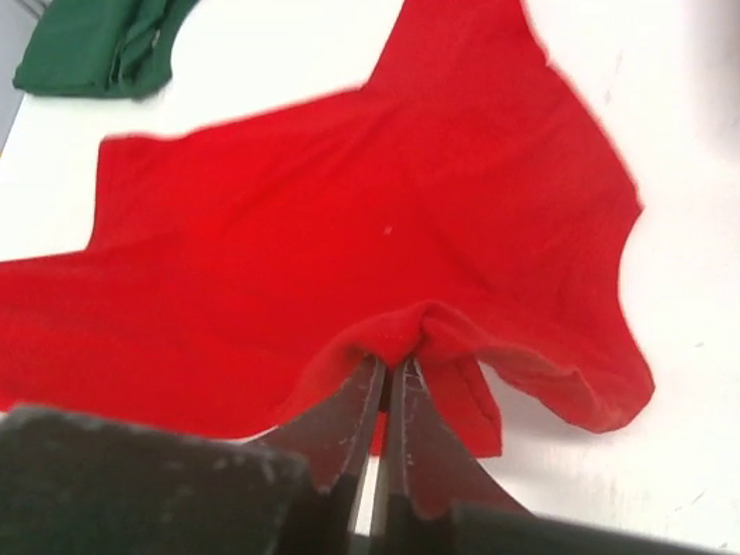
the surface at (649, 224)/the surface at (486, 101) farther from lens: The surface at (486, 101).
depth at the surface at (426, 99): 57.6 centimeters.
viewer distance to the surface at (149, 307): 60.3 centimeters.
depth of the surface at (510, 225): 50.2 centimeters.
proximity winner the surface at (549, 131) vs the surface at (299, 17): The surface at (549, 131).
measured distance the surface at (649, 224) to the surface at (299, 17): 45.3 centimeters.
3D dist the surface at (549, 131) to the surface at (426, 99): 13.0 centimeters.
